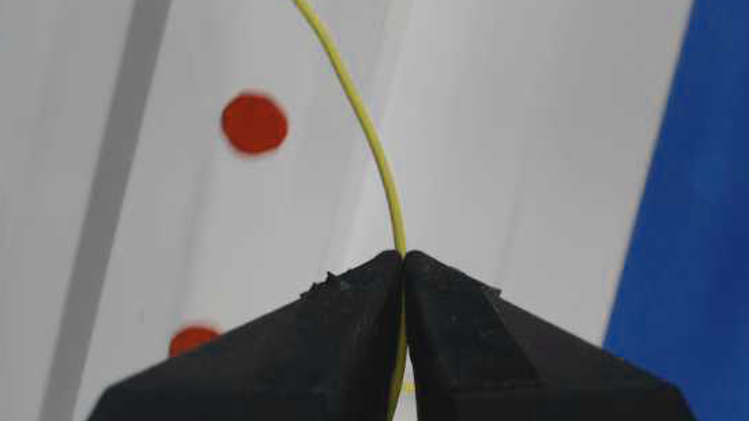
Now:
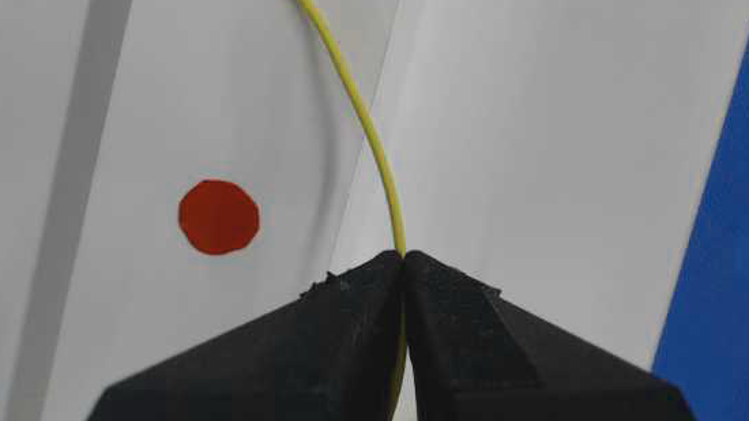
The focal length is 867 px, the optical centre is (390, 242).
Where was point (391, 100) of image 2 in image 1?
[397, 40]
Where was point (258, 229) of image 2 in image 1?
[286, 133]
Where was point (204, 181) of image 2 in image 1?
[243, 92]
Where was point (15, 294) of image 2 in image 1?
[76, 202]
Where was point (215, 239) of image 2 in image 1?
[251, 141]
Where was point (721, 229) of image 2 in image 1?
[681, 156]
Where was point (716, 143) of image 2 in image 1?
[676, 81]
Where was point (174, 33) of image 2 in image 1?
out of view
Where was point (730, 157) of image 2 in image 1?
[688, 93]
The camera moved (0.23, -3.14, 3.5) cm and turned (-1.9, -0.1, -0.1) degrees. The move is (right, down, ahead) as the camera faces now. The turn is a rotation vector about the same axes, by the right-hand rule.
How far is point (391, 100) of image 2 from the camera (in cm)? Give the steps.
In image 1: (397, 40)
Lens distortion: small
Without the rotation = (397, 40) rotated by (1.9, 0.1, 0.1) degrees = (399, 9)
Parallax in y = 9 - 100 = -91 px
Pixels from centre = 9 - 242 = -233 px
Depth = (focal length × move down - pixels from centre × move ahead) / parallax = (867 × (-3.14) - (-233) × 3.5) / (-91) = (-2722.38 - (-815.5)) / (-91) = -1906.88 / (-91) = 21.0 cm
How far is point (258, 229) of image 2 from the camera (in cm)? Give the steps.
In image 1: (286, 133)
Lens distortion: small
Without the rotation = (286, 133) rotated by (1.9, 0.1, 0.1) degrees = (287, 104)
Parallax in y = 104 - 229 = -125 px
Pixels from centre = 104 - 242 = -138 px
Depth = (focal length × move down - pixels from centre × move ahead) / parallax = (867 × (-3.14) - (-138) × 3.5) / (-125) = (-2722.38 - (-483)) / (-125) = -2239.38 / (-125) = 17.9 cm
